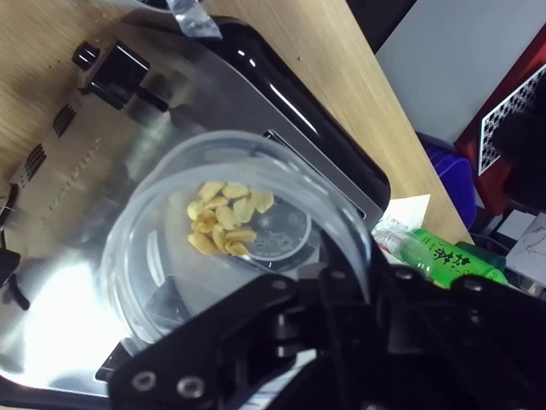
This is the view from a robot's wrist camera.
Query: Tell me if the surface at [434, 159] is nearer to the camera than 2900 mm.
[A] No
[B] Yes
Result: B
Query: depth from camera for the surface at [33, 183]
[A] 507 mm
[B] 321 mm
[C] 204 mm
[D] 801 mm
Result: B
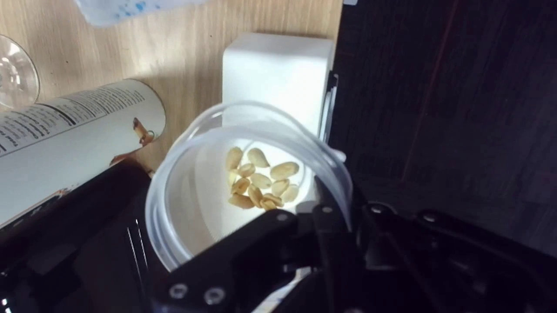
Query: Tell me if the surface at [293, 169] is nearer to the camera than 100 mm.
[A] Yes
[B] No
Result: B
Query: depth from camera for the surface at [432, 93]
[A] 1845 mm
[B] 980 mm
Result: B
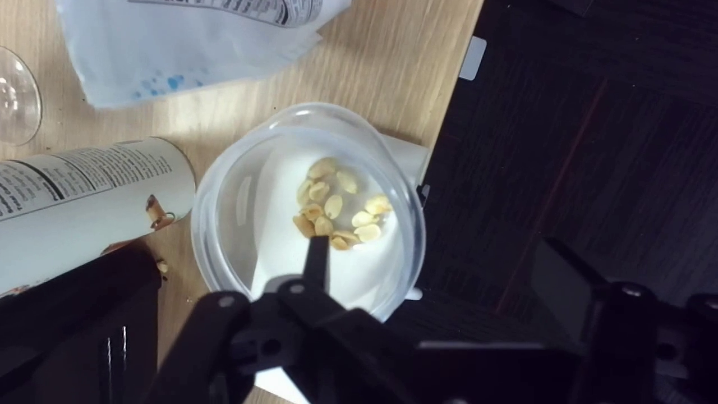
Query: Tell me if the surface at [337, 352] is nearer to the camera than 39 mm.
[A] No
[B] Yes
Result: A
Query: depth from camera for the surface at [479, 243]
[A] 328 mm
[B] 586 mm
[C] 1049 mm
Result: C
